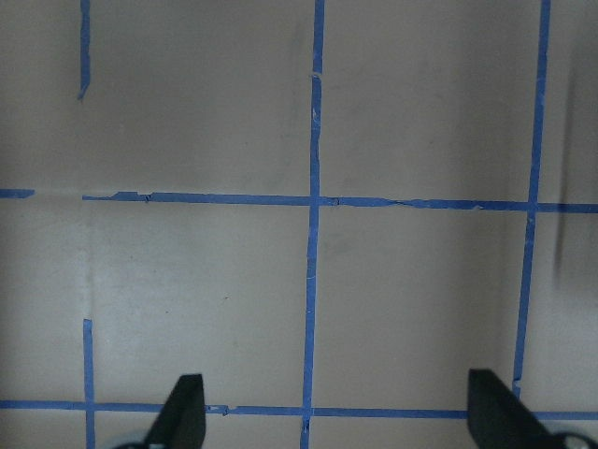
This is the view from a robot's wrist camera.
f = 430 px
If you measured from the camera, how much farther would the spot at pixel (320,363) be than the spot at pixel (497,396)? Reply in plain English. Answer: Subtracting the depth of the spot at pixel (497,396) from that of the spot at pixel (320,363) gives 36.0 centimetres.
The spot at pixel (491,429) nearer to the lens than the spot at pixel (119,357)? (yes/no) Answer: Yes
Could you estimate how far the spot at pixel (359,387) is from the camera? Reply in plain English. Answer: The spot at pixel (359,387) is at a depth of 48.8 centimetres.
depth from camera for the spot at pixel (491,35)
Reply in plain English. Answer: The distance from the camera to the spot at pixel (491,35) is 45.0 centimetres.
